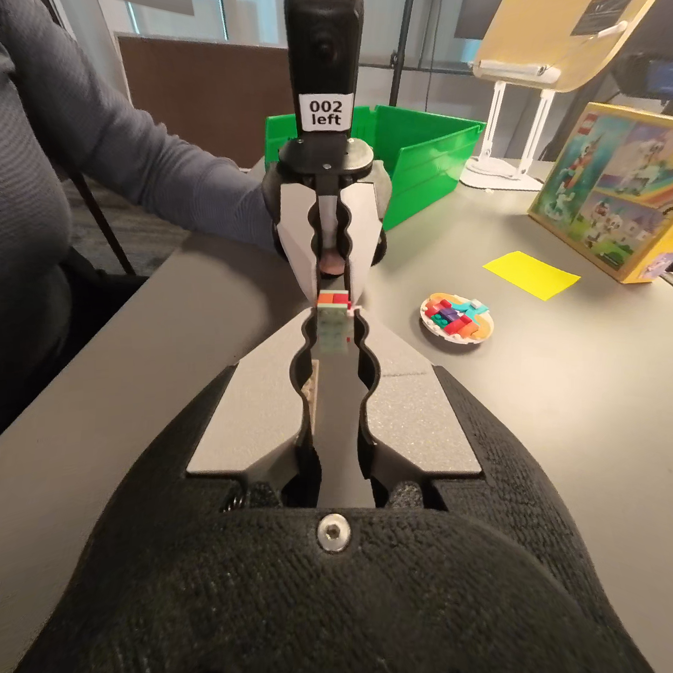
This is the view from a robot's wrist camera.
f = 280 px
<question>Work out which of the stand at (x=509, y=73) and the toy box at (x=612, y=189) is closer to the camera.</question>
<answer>the toy box</answer>
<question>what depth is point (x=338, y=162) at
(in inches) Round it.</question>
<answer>8 inches</answer>
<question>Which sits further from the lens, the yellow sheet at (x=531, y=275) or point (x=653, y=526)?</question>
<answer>the yellow sheet at (x=531, y=275)</answer>
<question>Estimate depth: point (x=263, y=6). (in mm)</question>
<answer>2123 millimeters</answer>
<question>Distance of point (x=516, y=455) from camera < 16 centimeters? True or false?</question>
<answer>true</answer>
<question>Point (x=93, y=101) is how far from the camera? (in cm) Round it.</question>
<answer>28 centimeters</answer>
